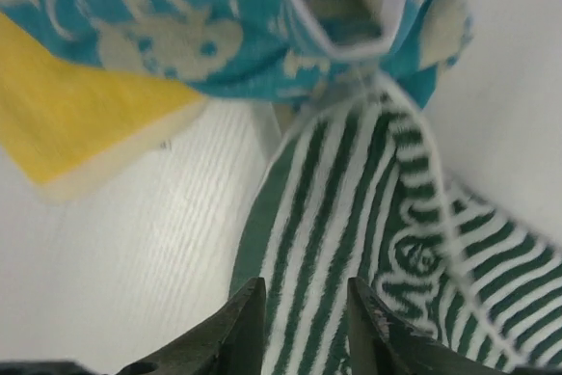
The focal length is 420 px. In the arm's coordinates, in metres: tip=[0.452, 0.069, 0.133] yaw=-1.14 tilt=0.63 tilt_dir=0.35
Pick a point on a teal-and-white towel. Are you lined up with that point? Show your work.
Teal-and-white towel: at (215, 40)
Going straight down, the gripper lands at: (297, 222)
Offset right in the image: about -0.037 m
Offset up in the image: about 0.093 m
Image right, in the arm's axes = (cos(yaw), sin(yaw)) = (cos(-1.14), sin(-1.14)) = (0.418, -0.909)
Image up, in the arm's axes = (-sin(yaw), cos(yaw)) = (0.909, 0.418)
Move = offset right * image right + offset up * image up = -0.037 * (0.418, -0.909) + 0.093 * (0.909, 0.418) = (0.069, 0.073) m
Target = tip + move = (0.452, 0.069) + (0.069, 0.073) = (0.521, 0.142) m
Distance to move = sqrt(0.069^2 + 0.073^2) = 0.100 m
Lined up (within 0.02 m)? 0.100 >= 0.02, so no
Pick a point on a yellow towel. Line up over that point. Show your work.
Yellow towel: at (61, 107)
Going straight down, the gripper lands at: (297, 222)
Offset right in the image: about -0.125 m
Offset up in the image: about 0.066 m
Image right, in the arm's axes = (cos(yaw), sin(yaw)) = (cos(-1.14), sin(-1.14)) = (0.418, -0.909)
Image up, in the arm's axes = (-sin(yaw), cos(yaw)) = (0.909, 0.418)
Move = offset right * image right + offset up * image up = -0.125 * (0.418, -0.909) + 0.066 * (0.909, 0.418) = (0.008, 0.141) m
Target = tip + move = (0.452, 0.069) + (0.008, 0.141) = (0.460, 0.210) m
Distance to move = sqrt(0.008^2 + 0.141^2) = 0.141 m
Lined up already (within 0.02 m)? 0.141 >= 0.02, so no
